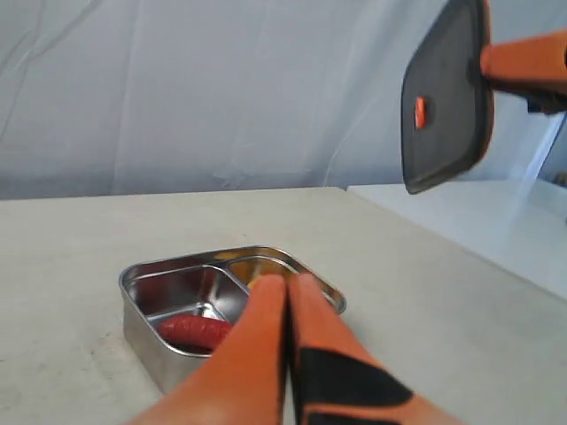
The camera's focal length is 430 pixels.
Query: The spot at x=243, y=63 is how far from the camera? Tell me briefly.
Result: It's roughly 82.4 centimeters from the lens.
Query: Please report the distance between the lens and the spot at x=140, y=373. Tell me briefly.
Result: Its depth is about 39.9 centimeters.
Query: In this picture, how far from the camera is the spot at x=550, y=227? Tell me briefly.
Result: Approximately 129.6 centimeters.
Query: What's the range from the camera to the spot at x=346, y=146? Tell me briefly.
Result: Close to 111.5 centimeters.
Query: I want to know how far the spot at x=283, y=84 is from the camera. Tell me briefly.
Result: The depth is 90.2 centimeters.
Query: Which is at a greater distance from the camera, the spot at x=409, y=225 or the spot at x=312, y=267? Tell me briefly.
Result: It would be the spot at x=409, y=225.
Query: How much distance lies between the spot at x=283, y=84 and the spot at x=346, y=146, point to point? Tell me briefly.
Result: Straight line: 28.7 centimeters.
